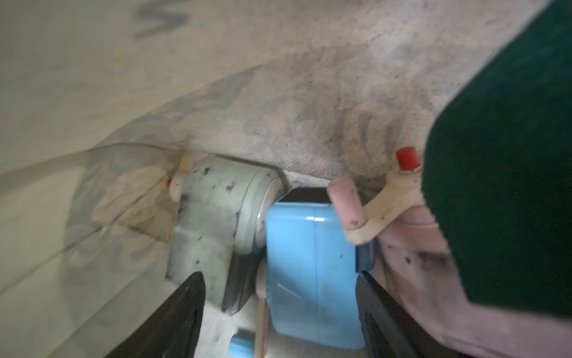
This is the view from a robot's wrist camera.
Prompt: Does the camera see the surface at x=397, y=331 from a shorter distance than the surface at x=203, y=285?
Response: Yes

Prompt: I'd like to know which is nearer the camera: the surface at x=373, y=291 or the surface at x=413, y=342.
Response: The surface at x=413, y=342

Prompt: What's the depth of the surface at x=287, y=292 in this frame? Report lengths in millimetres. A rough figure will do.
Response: 111 mm

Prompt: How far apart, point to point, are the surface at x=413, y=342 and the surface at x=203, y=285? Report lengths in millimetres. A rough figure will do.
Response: 81 mm

